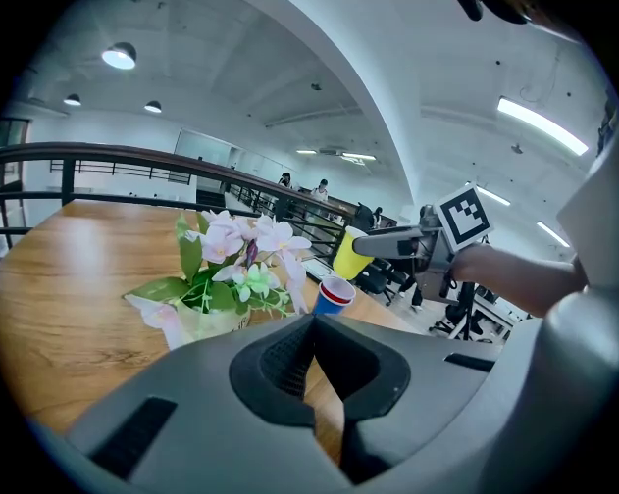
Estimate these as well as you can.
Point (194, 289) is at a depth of 0.13 m.
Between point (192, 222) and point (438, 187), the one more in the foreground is point (192, 222).
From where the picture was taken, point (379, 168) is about 4.55 m away.
